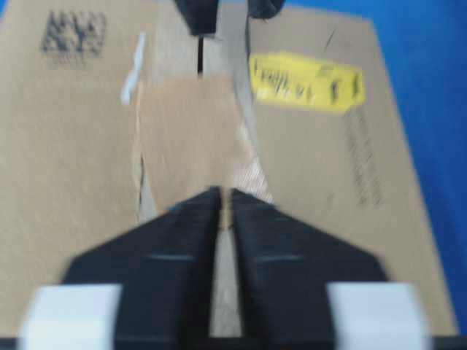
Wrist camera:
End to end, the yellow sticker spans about 6.1 cm.
